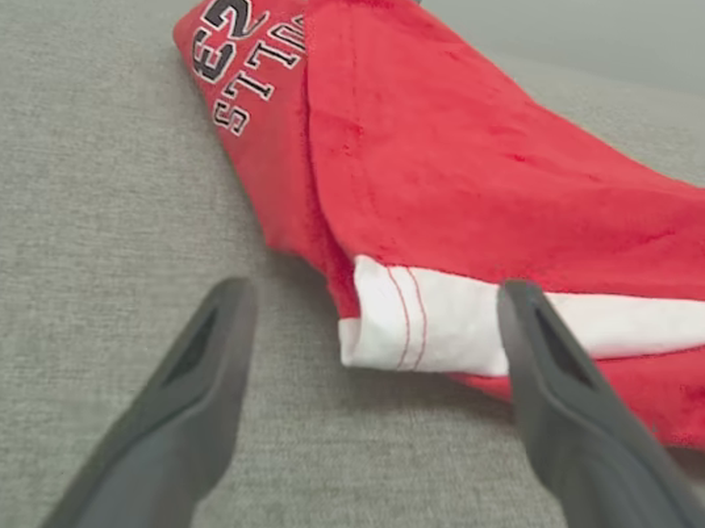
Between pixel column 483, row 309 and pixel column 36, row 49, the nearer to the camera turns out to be pixel column 483, row 309.
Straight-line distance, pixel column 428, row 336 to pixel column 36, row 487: 91 millimetres.
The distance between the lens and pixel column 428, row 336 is 159 millimetres.
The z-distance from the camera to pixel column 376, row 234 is 177 millimetres.
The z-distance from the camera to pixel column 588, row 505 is 70 millimetres.
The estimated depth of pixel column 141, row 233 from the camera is 197 millimetres.
